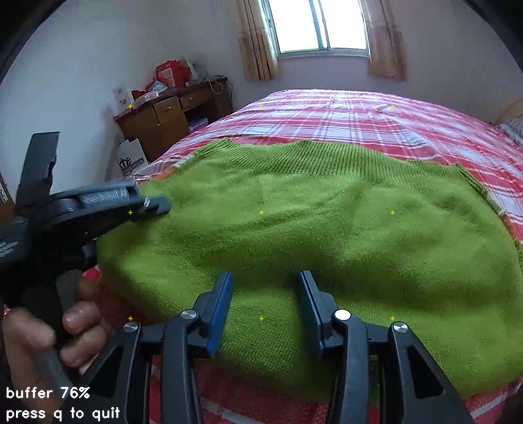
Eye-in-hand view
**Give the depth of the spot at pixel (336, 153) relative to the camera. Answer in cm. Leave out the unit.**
22.9

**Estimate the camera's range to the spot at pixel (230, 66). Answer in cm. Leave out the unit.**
160.5

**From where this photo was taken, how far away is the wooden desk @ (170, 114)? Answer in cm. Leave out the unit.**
123.8

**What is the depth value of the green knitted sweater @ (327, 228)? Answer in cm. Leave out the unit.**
13.4

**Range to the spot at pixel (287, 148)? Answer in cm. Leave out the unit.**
25.7

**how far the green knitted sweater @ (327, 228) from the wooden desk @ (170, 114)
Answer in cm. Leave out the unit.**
157.4

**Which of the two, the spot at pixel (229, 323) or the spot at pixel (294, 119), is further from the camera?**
spot at pixel (294, 119)

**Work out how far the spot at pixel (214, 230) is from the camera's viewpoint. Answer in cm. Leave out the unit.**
14.7

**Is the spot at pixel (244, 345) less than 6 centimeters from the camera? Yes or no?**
no

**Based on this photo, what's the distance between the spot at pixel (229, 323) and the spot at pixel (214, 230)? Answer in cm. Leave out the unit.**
7.1

